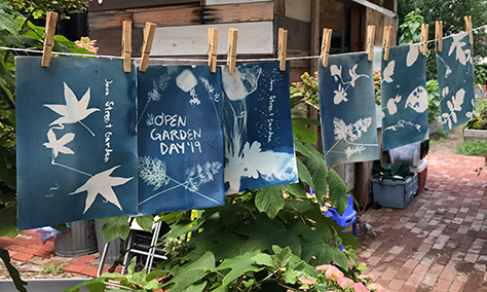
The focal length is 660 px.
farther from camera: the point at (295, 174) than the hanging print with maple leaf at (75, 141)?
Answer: Yep.
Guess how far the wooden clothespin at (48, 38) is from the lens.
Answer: 96 centimetres.
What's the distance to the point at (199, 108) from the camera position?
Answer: 112 centimetres.
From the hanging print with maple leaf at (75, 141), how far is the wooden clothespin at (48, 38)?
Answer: 16 centimetres.
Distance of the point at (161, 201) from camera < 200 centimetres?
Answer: Yep.
